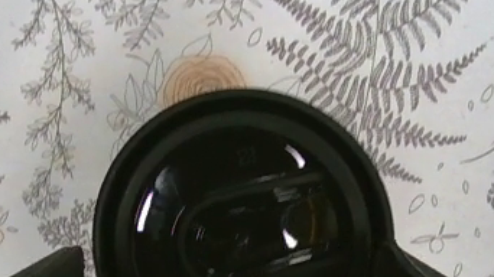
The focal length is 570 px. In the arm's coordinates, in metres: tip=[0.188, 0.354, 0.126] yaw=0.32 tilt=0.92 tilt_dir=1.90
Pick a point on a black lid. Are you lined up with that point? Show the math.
Black lid: pixel (241, 221)
Going straight down, the gripper lands at: (229, 260)
Offset right in the image: about 0.003 m
Offset up in the image: about 0.010 m
Image right, in the arm's axes = (cos(yaw), sin(yaw)) = (cos(0.32), sin(0.32)) = (0.949, 0.315)
Image up, in the arm's axes = (-sin(yaw), cos(yaw)) = (-0.315, 0.949)
Move = offset right * image right + offset up * image up = 0.003 * (0.949, 0.315) + 0.010 * (-0.315, 0.949) = (0.000, 0.010) m
Target = tip + move = (0.188, 0.354) + (0.000, 0.010) = (0.188, 0.364) m
Length of the move = sqrt(0.000^2 + 0.010^2) = 0.010 m
Lined up (within 0.02 m)? 0.010 < 0.02, so yes
